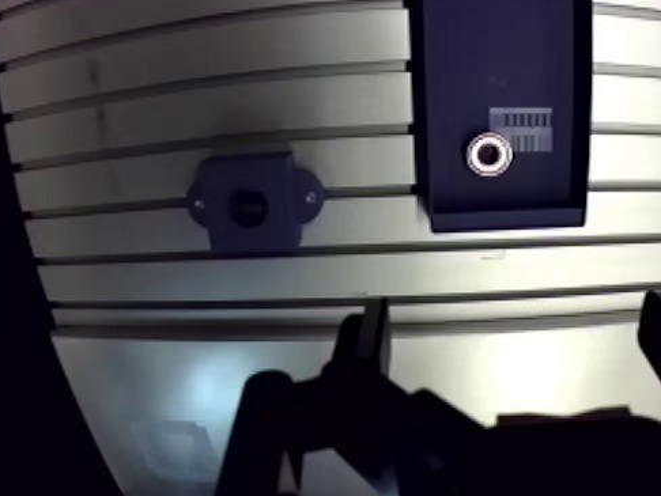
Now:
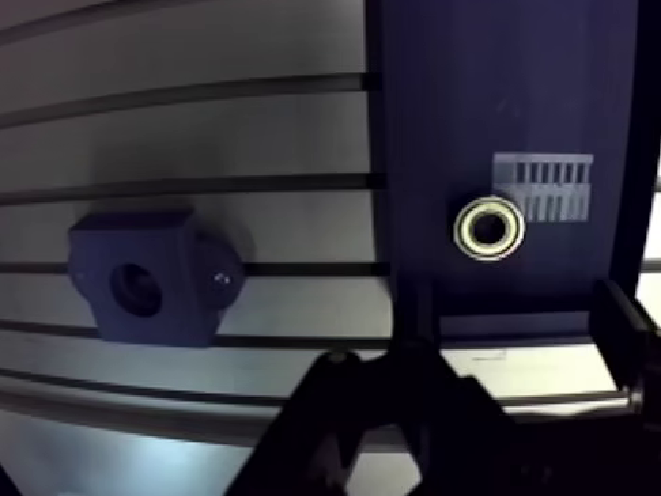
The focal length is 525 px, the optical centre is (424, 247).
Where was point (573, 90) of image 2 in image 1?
[536, 68]
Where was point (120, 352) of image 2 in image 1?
[216, 270]
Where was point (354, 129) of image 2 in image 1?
[402, 96]
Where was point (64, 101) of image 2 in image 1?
[197, 77]
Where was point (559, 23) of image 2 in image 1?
[525, 28]
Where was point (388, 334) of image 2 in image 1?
[424, 238]
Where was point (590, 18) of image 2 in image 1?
[544, 23]
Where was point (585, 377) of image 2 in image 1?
[563, 273]
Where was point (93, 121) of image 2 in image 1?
[219, 91]
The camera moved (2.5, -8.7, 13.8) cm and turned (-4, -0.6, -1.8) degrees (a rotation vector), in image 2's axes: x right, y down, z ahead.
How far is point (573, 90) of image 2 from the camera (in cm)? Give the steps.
In image 1: (536, 68)
Lens distortion: too large to triangulate
Estimated depth ≈ 23.1 cm
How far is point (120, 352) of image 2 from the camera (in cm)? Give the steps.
In image 1: (216, 270)
Lens distortion: too large to triangulate
Estimated depth ≈ 30.5 cm
